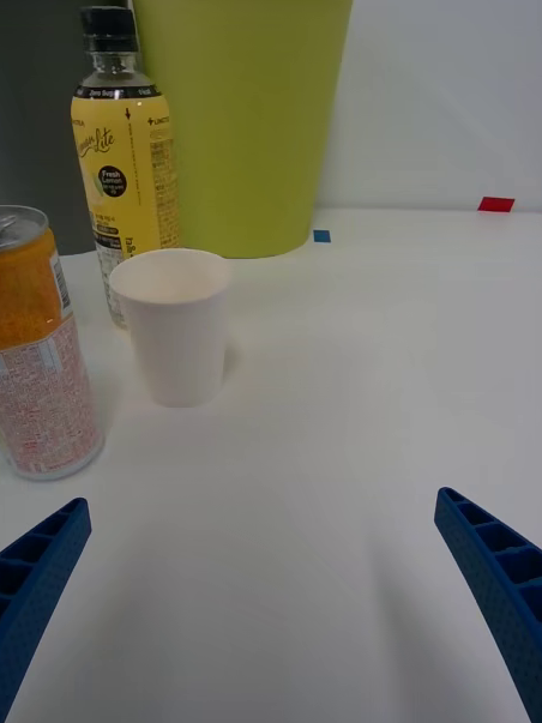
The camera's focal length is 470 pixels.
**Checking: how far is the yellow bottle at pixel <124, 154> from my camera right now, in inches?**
Roughly 11.5 in.

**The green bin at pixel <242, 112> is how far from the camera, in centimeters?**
Roughly 39.7 cm.

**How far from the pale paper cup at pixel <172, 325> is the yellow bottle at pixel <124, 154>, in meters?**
Roughly 0.121 m.

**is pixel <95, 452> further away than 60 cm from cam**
No.

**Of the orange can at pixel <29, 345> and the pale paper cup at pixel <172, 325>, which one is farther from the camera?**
The pale paper cup.

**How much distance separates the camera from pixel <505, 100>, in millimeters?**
Roughly 558 mm.

